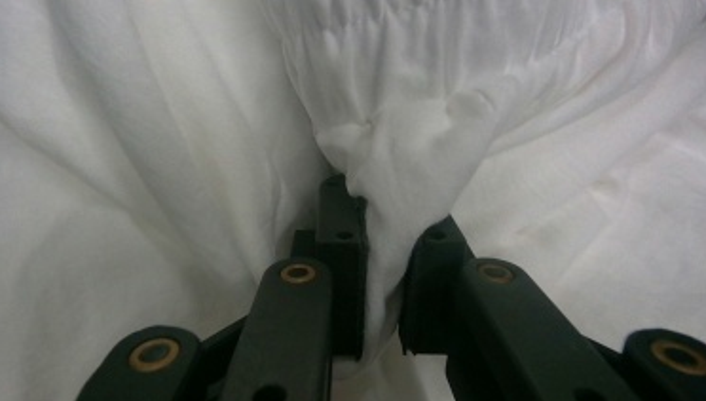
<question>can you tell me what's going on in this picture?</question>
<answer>a dark two-fingered gripper is around a bunched-up piece of white fabric, with more white cloth spread out around it.</answer>
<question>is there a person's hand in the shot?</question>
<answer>no, there's no hand in view.</answer>
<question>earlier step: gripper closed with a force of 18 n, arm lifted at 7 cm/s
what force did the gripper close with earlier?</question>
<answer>it closed with a force of 18 n.</answer>
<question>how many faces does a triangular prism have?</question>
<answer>five faces</answer>
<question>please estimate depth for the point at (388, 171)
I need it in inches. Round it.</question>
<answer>4in, roughly.</answer>
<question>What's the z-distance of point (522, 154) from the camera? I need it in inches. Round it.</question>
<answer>Estimated at 5in.</answer>
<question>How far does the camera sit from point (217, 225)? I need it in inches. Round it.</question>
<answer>Roughly 4in from the viewpoint.</answer>
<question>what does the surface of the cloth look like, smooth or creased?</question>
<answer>it's creased, with soft folds and some gathered puckers near the top.</answer>
